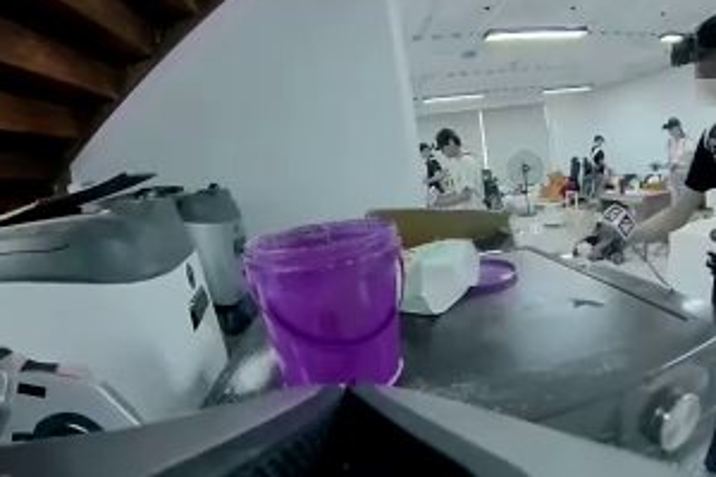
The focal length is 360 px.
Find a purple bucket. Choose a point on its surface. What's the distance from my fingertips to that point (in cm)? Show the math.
Where the fingertips would meet: at (335, 376), depth ≈ 10.7 cm
Purple bucket: at (325, 285), depth ≈ 31.3 cm
Ahead = object depth - fingertip depth = 31.3 - 10.7 = 20.6 cm
Right of the fingertips ≈ -2.1 cm
Down from the fingertips ≈ 1.6 cm
Straight-line distance = sqrt(ahead^2 + right^2 + down^2) = sqrt(20.6^2 + (-2.1)^2 + 1.6^2) = 20.8 cm
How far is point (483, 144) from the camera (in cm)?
424.2
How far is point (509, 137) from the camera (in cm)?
427.2
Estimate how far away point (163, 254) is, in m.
0.58
